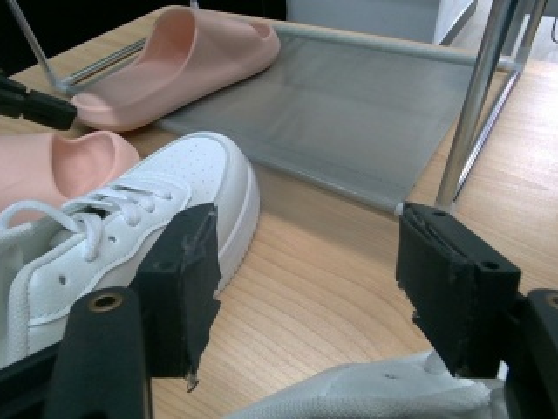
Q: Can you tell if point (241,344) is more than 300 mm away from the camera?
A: No.
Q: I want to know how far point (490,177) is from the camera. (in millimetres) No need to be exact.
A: About 296 mm.
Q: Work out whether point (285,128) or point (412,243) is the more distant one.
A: Point (285,128).
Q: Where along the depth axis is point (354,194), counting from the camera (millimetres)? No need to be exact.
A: About 289 mm.
